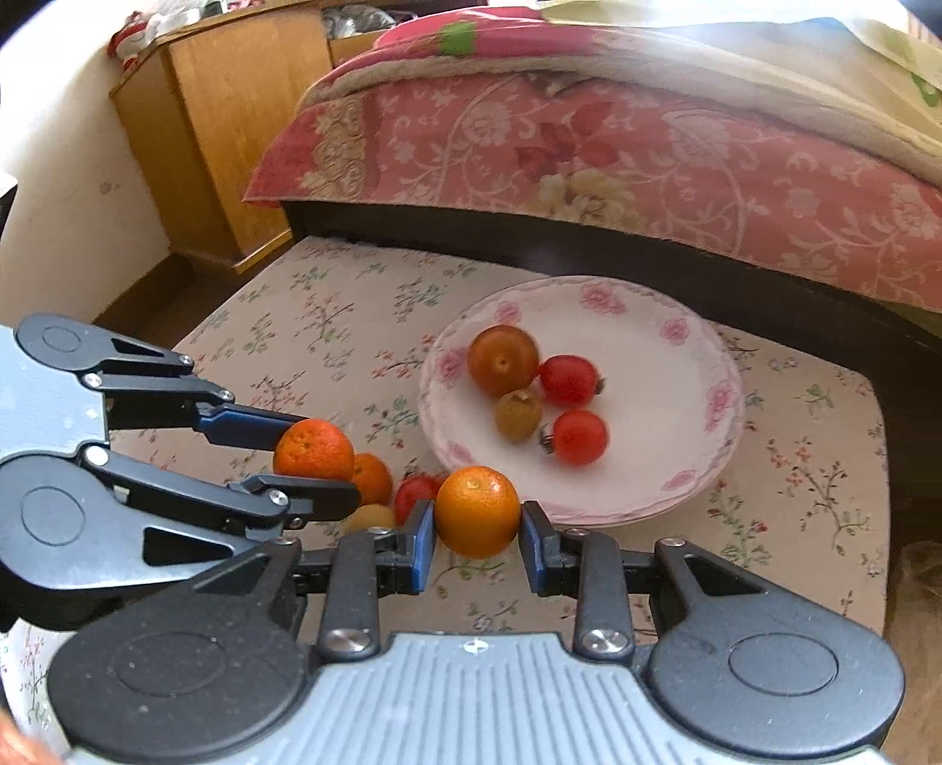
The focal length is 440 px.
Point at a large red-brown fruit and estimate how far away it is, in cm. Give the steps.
Location: (501, 354)
Edge pixels: (469, 370), (537, 348)
Span in the image = √((537 - 469)² + (370 - 348)²) = 71 px
Real span ≈ 4.0 cm
Distance = focal length × real span / span in the image = 440 × 4.0 / 71 = 24.8 cm
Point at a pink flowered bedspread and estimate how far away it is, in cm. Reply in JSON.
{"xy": [711, 176], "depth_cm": 23.0}
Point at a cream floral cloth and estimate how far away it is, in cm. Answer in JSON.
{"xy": [331, 333], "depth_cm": 33.7}
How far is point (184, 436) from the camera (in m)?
0.28
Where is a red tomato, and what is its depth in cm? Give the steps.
Location: (570, 381)
Edge pixels: (542, 386), (598, 374)
Span in the image = √((598 - 542)² + (386 - 374)²) = 57 px
Real span ≈ 3.2 cm
Distance = focal length × real span / span in the image = 440 × 3.2 / 57 = 24.7 cm
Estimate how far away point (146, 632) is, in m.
0.05
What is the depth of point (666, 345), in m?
0.26
